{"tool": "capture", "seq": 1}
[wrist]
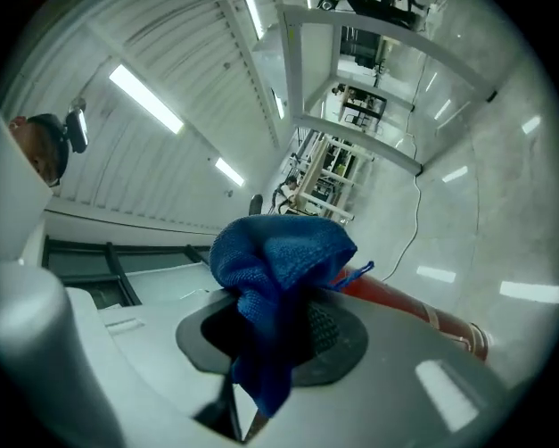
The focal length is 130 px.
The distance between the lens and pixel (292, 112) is 0.56 meters.
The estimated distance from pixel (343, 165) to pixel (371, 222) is 3.36 meters.
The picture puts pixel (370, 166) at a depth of 1.57 meters.
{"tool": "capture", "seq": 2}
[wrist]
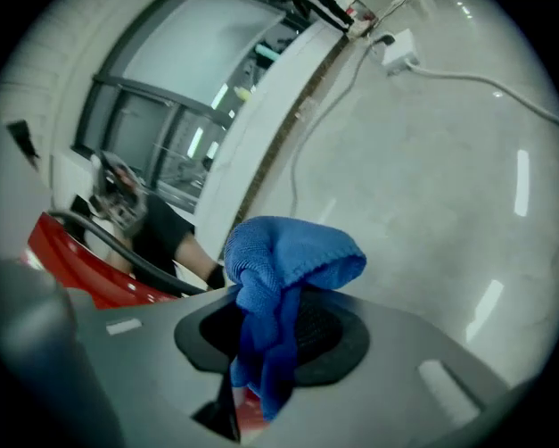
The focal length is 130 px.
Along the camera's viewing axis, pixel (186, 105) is 0.77 meters out.
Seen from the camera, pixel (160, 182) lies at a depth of 1.07 meters.
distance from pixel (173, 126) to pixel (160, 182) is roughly 0.58 meters
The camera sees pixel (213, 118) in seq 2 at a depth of 0.89 meters.
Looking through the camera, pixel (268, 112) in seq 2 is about 0.80 meters away.
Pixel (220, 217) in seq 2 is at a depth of 1.00 meters.
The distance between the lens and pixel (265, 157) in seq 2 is 0.91 meters.
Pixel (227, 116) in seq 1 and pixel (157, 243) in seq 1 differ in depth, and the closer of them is pixel (157, 243) in seq 1.
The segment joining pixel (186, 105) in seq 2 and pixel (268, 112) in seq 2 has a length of 0.74 meters.
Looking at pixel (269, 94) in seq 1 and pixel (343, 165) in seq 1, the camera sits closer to pixel (269, 94) in seq 1.
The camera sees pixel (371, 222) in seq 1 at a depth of 0.94 meters.
